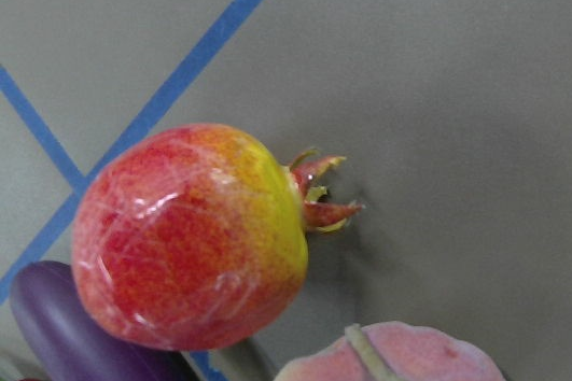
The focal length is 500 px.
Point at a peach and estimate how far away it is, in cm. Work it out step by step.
Pixel: (389, 368)
Opposite edges: (282, 369), (499, 369)
Span in the image = 499 - 282 = 217 px
True span ≈ 6.9 cm
Depth = focal length * true span / span in the image = 500 * 6.9 / 217 = 15.9 cm
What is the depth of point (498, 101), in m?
0.175
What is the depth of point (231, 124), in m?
0.212
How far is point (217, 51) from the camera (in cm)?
21.1
